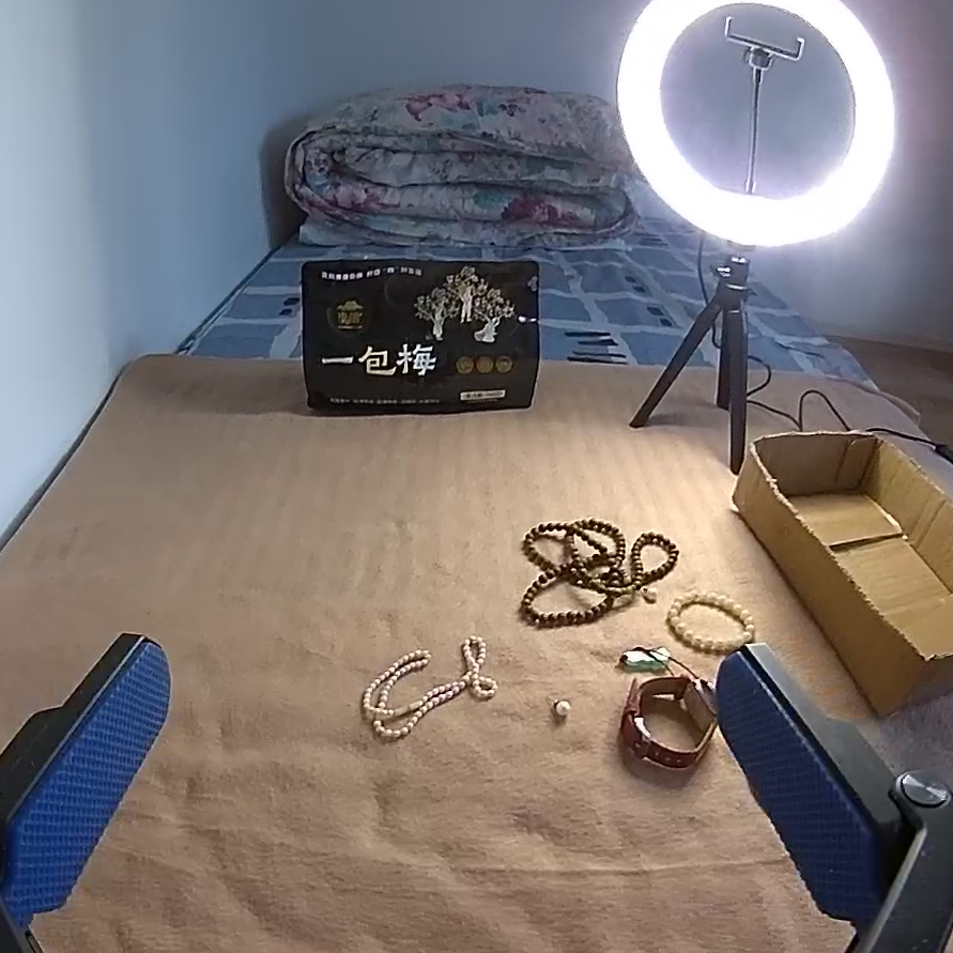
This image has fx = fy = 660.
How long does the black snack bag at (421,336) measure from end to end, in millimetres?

239 mm

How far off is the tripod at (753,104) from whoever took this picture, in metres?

0.466 m

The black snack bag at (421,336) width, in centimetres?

15.1 cm

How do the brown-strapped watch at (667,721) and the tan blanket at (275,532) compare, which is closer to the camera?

The brown-strapped watch

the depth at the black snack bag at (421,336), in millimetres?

641 mm

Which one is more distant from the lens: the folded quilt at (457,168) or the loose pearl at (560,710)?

The folded quilt

